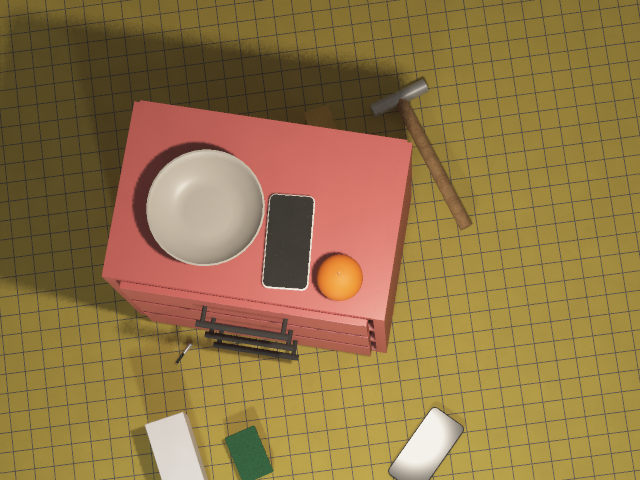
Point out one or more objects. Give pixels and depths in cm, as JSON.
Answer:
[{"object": "bowl", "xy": [205, 207], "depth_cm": 287.6}, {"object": "phone", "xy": [426, 447], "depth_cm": 322.4}]

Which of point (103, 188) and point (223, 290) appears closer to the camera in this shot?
point (223, 290)

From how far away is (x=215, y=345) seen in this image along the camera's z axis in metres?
3.197

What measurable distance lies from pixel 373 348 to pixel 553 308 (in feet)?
1.099

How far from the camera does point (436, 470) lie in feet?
10.577

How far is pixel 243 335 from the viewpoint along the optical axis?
325.8 cm

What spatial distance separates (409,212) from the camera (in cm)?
331.0

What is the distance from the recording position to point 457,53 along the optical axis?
3.360 meters

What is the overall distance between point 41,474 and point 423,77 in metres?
1.011

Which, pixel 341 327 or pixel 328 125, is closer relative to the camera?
pixel 341 327

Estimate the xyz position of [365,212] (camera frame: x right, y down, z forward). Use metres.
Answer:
(0.072, -0.044, 2.867)

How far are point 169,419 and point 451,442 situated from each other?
0.505 metres

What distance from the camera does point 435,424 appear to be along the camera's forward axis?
323.0 centimetres

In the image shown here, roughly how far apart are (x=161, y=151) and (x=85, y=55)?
56.5cm

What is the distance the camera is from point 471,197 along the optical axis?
3.310m

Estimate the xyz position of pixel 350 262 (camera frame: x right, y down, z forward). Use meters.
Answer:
(0.047, 0.035, 2.794)

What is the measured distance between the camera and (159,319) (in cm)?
322.7
